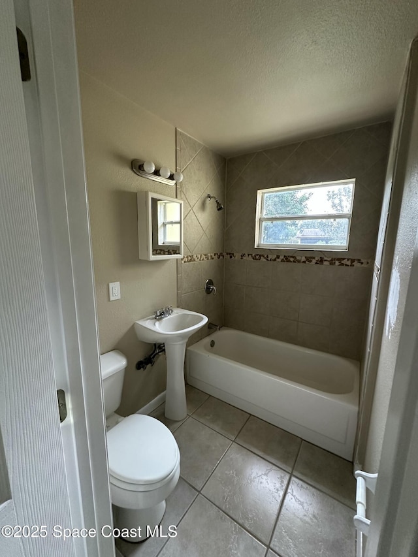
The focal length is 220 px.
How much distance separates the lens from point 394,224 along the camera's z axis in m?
1.13

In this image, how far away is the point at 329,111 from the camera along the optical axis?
1.68 metres

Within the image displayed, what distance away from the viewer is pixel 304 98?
1.53m

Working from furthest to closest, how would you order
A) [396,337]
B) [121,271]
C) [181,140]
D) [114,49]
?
1. [181,140]
2. [121,271]
3. [114,49]
4. [396,337]

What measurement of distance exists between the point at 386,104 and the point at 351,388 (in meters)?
2.23

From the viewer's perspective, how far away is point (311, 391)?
5.40 feet

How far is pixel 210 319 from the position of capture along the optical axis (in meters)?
2.64

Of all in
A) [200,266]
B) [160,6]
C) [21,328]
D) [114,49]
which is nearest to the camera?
[21,328]

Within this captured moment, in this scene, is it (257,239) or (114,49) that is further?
(257,239)

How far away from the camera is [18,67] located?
14.0 inches

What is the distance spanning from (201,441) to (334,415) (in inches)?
38.7

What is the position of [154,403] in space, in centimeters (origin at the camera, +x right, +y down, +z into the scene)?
(-49, 114, 201)

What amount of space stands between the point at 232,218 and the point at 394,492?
2.54 meters

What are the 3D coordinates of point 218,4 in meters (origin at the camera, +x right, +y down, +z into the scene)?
(0.04, -1.16, 0.94)

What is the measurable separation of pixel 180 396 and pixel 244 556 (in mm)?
974

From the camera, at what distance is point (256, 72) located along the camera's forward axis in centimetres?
129

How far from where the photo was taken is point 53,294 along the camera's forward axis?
460 mm

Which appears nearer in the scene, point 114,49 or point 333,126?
point 114,49

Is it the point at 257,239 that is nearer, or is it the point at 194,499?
the point at 194,499

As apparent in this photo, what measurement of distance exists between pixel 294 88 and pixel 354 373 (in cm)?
225

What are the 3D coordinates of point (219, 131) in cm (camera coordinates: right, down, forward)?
(10, -131, 197)

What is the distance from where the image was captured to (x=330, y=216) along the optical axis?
217cm

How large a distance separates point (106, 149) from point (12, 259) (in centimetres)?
143
